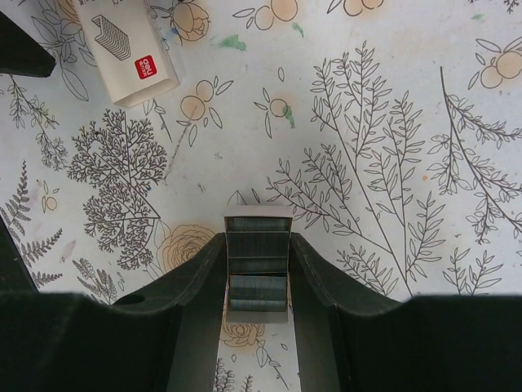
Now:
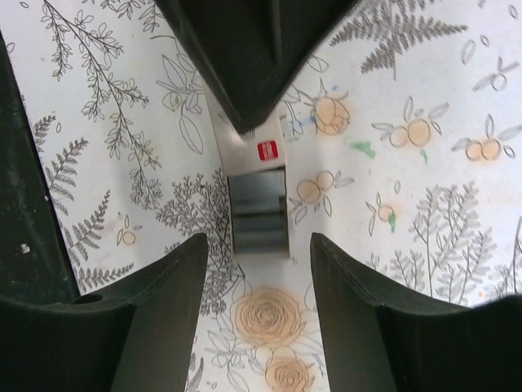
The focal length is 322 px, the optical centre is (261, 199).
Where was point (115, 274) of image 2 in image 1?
[49, 243]
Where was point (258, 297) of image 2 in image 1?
[180, 238]
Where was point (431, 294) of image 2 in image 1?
[363, 191]
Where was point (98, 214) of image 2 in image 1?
[21, 186]
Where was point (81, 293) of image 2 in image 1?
[29, 270]
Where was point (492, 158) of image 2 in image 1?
[377, 5]
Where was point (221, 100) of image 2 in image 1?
moved
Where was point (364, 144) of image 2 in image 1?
[231, 39]
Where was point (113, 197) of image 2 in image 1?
[29, 166]
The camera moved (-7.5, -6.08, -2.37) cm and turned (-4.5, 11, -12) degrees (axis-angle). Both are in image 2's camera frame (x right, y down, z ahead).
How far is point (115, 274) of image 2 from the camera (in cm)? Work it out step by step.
Match in image 1: (49, 243)
Lens distortion: small
Without the rotation = (49, 243) rotated by (4.5, -11, 12) degrees = (-56, 163)
Shift in x = -56 - 115 = -171 px
Pixels from centre = -56 - 261 = -317 px
Depth = (focal length * move right - pixels from centre * move ahead) / shift = (322 * (-7.5) - (-317) * (-2.37)) / (-171) = (-2415 - 751.29) / (-171) = -3166.29 / (-171) = 18.5 cm
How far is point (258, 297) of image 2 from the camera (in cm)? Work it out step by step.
Match in image 1: (180, 238)
Lens distortion: small
Without the rotation = (180, 238) rotated by (4.5, -11, 12) degrees = (107, 189)
Shift in x = 107 - 258 = -151 px
Pixels from centre = 107 - 261 = -154 px
Depth = (focal length * move right - pixels from centre * move ahead) / shift = (322 * (-7.5) - (-154) * (-2.37)) / (-151) = (-2415 - 364.98) / (-151) = -2779.98 / (-151) = 18.4 cm
